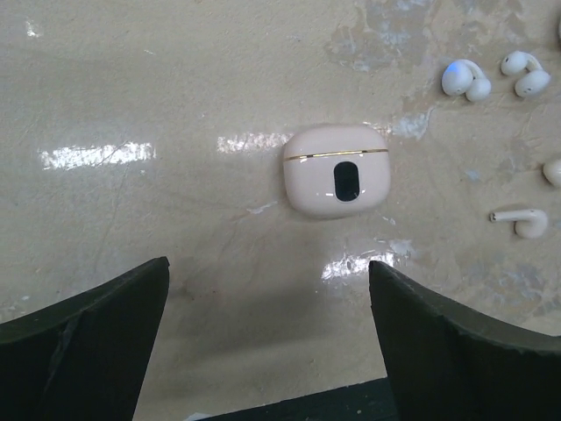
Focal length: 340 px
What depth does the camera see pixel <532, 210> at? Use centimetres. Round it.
19

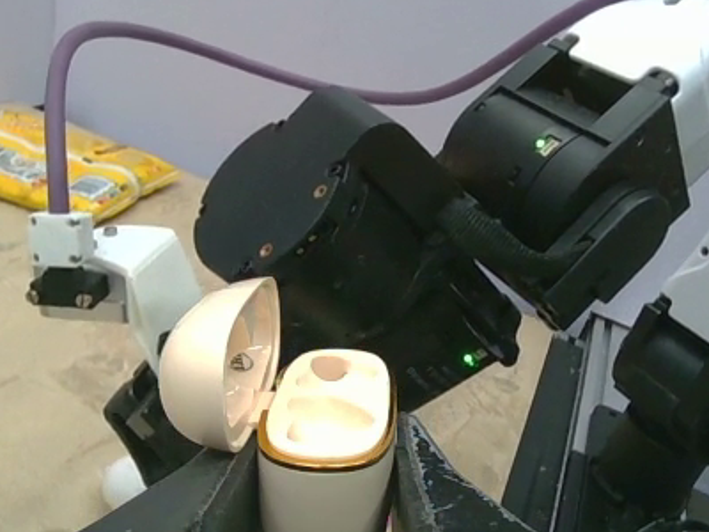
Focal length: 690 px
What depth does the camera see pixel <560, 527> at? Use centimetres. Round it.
43

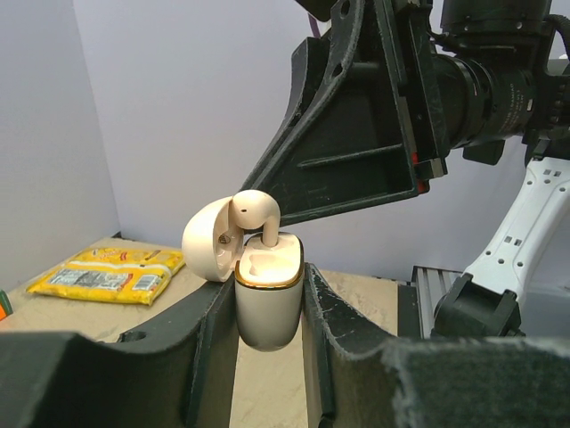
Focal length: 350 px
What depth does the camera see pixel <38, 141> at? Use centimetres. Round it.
67

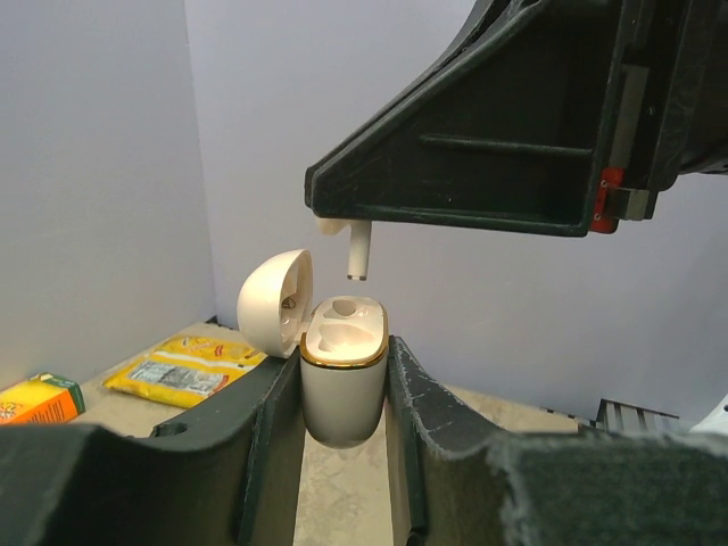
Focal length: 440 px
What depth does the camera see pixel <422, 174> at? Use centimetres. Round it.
13

